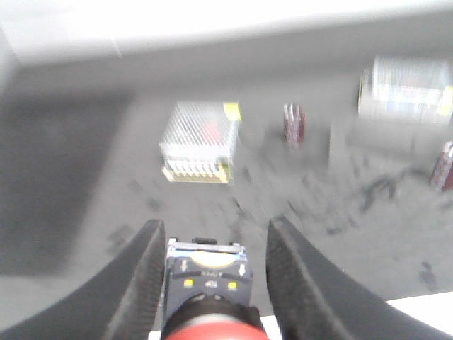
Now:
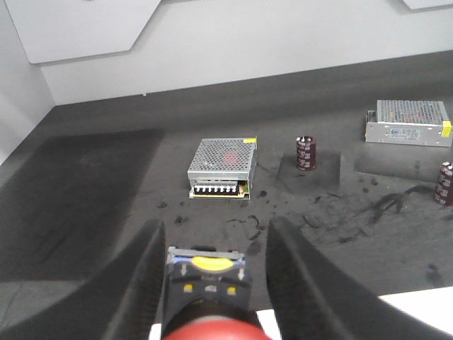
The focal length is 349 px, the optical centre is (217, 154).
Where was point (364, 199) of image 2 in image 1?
[355, 181]
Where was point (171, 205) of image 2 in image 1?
[143, 184]
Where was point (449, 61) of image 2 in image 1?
[449, 18]
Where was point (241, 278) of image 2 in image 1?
moved
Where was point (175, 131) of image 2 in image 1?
[150, 93]
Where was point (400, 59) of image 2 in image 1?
[398, 14]
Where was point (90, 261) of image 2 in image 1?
[50, 251]
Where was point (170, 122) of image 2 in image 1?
[145, 82]
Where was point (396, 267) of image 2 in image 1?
[387, 264]
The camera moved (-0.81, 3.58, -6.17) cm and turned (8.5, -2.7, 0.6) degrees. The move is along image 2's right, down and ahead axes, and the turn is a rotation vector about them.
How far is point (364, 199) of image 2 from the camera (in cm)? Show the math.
Same point in image 1: (355, 181)
Lens distortion: small
Corrected for the turn = (355, 181) rotated by (-8.5, 2.7, -0.6) degrees = (378, 234)
Parallax in y = 234 - 199 = 35 px
Pixels from centre = 234 - 154 = 80 px
Depth = (focal length × move down - pixels from centre × move ahead) / parallax = (349 × 3.58 - 80 × (-6.17)) / 35 = (1249.42 - (-493.6)) / 35 = 1743.02 / 35 = 49.8 cm
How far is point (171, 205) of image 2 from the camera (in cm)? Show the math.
Same point in image 1: (143, 184)
Lens distortion: small
Corrected for the turn = (143, 184) rotated by (-8.5, 2.7, -0.6) degrees = (159, 237)
Parallax in y = 237 - 205 = 32 px
Pixels from centre = 237 - 154 = 83 px
Depth = (focal length × move down - pixels from centre × move ahead) / parallax = (349 × 3.58 - 83 × (-6.17)) / 32 = (1249.42 - (-512.11)) / 32 = 1761.53 / 32 = 55.0 cm
